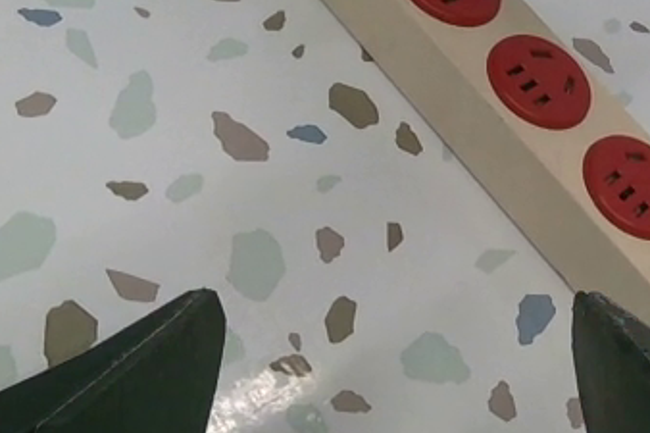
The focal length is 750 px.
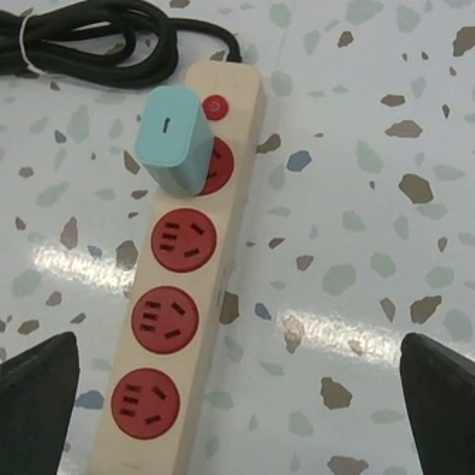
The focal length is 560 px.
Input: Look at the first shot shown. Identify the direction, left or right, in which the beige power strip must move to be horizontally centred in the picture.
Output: Left.
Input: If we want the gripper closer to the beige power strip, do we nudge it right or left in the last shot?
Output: Left.
